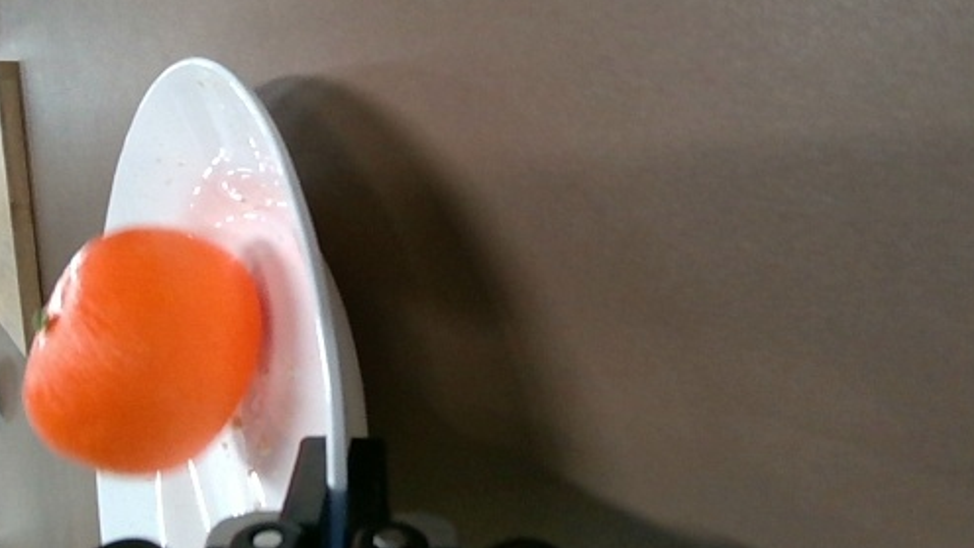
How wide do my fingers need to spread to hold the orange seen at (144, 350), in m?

0.055 m

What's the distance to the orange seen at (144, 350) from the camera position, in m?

0.198 m

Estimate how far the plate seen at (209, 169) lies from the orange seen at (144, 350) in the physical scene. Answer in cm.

6.3 cm

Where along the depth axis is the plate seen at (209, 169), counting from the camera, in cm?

23.7 cm

